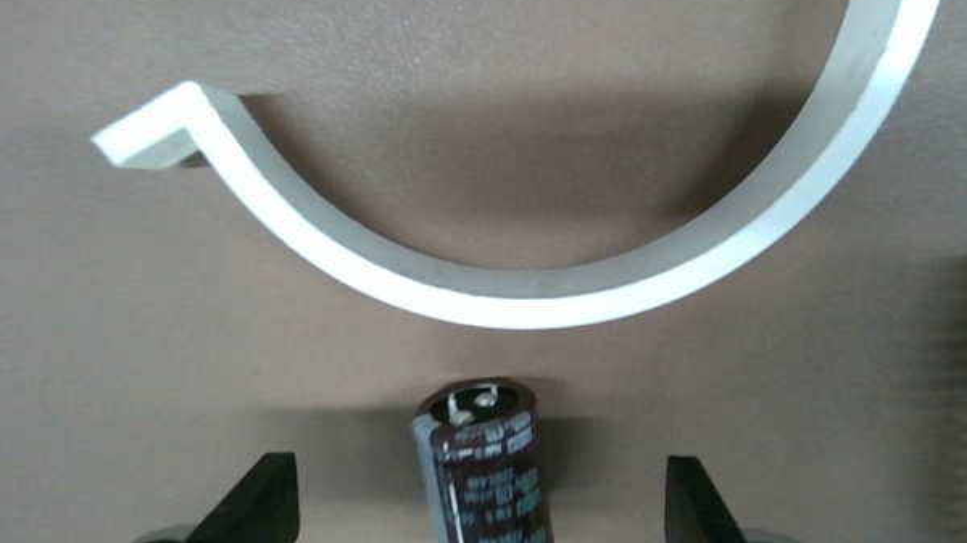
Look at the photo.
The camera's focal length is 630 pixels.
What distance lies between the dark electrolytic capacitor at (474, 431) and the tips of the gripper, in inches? about 1.3 in
